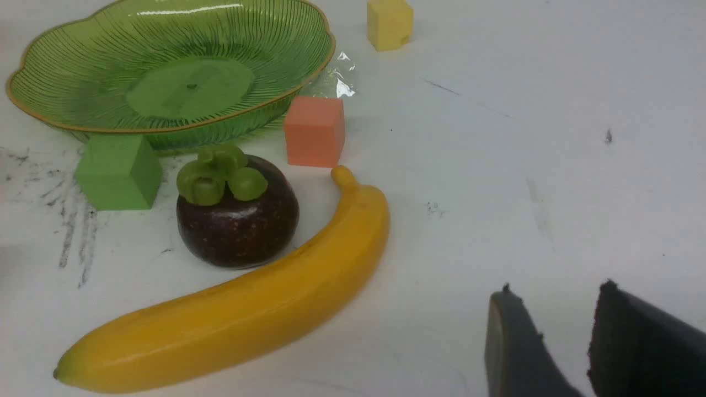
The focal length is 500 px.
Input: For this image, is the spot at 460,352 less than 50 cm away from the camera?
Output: Yes.
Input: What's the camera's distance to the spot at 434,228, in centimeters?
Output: Approx. 30.7 cm.
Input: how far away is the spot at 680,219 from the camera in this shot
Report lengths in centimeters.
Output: Approx. 30.6 cm.
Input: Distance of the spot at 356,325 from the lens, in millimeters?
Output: Approx. 259 mm.
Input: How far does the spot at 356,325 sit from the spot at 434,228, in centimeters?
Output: Approx. 8.3 cm.
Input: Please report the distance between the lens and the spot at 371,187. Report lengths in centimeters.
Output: Approx. 30.4 cm.
